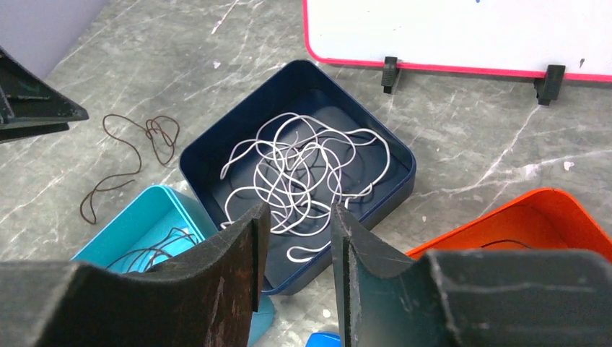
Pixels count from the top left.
> What's the horizontal offset of the orange tray located at 543,220 from the tool tip in this view?
A) 21.0 cm to the left
B) 21.0 cm to the right
B
> How far should the end effector advance along its axis to be level with the orange tray located at 543,220?
A) 11.7 cm
B) 6.3 cm
C) 1.8 cm
D) 3.4 cm
B
> How far is the navy tray located at 300,90 from the end effector fingertips?
A) 18.6 cm
B) 26.3 cm
B
